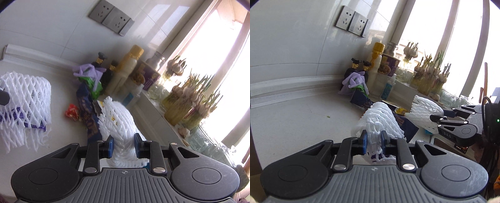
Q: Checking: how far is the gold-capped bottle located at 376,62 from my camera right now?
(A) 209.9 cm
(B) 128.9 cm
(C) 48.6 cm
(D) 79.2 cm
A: (C)
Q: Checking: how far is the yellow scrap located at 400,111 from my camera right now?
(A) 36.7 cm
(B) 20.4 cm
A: (A)
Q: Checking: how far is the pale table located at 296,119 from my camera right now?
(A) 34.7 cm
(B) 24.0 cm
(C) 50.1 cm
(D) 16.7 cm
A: (B)
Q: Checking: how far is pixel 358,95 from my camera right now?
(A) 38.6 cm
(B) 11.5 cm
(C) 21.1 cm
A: (A)
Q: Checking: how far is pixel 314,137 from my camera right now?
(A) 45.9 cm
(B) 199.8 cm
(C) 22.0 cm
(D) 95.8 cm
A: (C)
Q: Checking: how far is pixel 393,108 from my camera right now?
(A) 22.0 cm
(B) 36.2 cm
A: (B)
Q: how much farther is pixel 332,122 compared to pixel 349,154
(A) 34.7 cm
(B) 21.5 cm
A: (B)
